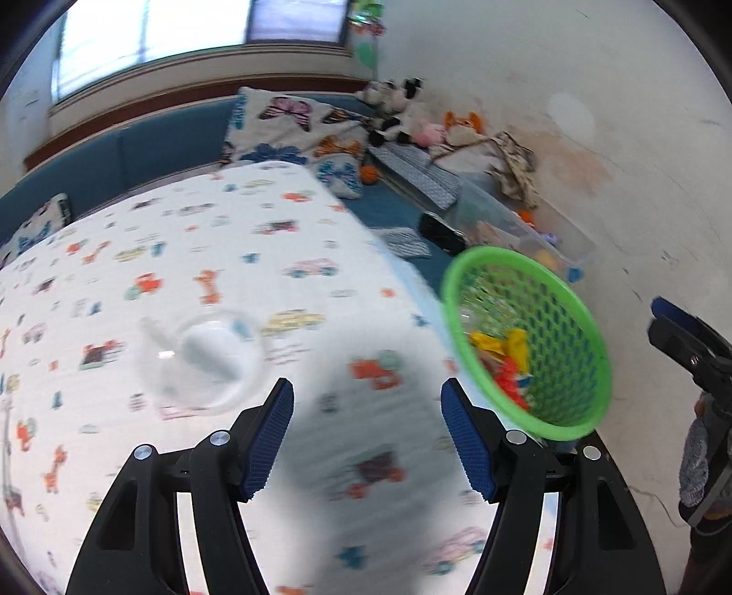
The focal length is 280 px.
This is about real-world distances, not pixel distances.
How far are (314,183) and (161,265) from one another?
0.27m

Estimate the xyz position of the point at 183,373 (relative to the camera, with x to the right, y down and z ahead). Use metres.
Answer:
(-0.145, 0.049, 0.186)

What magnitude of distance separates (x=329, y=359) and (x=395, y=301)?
90mm

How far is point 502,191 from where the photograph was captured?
84.2 centimetres

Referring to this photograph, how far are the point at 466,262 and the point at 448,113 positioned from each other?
3.199 ft

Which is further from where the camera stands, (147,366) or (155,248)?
(155,248)

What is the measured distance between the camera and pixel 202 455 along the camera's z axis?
0.06 m

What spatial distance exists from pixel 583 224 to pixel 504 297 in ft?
2.02

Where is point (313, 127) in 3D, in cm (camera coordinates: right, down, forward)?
(-20.5, -72.7, 93.1)

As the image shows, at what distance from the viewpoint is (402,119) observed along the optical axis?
100.3 cm

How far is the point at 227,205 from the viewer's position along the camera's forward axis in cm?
34.4

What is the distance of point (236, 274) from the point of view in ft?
0.86

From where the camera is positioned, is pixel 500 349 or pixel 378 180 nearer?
pixel 500 349

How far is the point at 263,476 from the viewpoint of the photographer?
0.237 feet

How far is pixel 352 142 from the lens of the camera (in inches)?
41.12

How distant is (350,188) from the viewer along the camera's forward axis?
3.273 feet

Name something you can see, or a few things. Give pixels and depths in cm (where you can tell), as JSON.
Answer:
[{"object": "clear plastic cup", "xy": [201, 357]}, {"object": "basket", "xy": [485, 251], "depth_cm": 34.4}]

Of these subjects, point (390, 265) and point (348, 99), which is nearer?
point (390, 265)
